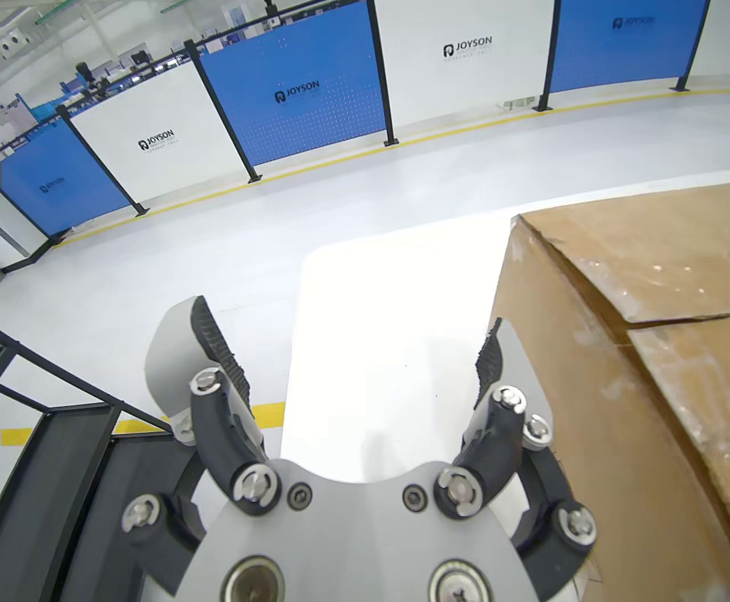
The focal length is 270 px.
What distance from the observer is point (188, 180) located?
2747mm

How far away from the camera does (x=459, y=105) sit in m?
2.384

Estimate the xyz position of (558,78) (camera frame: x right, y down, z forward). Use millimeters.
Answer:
(1785, -2006, 2194)

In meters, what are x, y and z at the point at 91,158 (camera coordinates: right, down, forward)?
(-2.603, -1.477, 2.502)

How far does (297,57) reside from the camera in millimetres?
2082

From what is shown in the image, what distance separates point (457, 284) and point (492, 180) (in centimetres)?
181.0

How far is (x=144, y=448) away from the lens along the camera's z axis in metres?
1.023

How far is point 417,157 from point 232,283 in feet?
5.882

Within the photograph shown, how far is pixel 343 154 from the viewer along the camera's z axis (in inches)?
104.84

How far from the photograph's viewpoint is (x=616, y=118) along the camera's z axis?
2.019m

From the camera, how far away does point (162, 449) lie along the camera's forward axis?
100.8 cm

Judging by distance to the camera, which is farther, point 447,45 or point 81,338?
point 447,45

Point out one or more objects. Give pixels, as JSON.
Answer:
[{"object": "box", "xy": [621, 354]}]

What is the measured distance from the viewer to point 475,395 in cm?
27.6

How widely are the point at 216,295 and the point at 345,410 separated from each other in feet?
5.191

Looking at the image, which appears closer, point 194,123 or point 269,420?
point 269,420

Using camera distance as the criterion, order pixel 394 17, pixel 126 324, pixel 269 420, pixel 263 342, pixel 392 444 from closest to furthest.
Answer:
pixel 392 444 → pixel 269 420 → pixel 263 342 → pixel 126 324 → pixel 394 17

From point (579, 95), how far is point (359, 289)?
3374 mm
